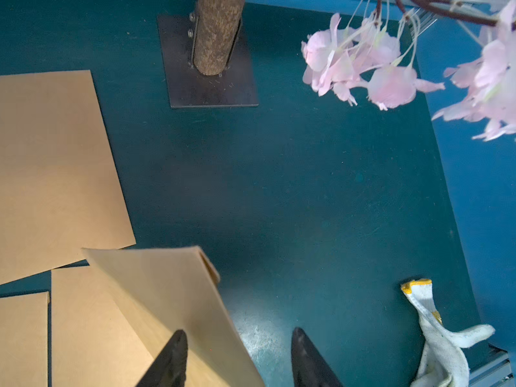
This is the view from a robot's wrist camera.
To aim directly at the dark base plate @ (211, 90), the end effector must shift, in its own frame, up.
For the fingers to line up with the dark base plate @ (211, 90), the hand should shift 1.7 in left.
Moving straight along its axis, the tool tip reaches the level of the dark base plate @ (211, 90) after 12.7 in.
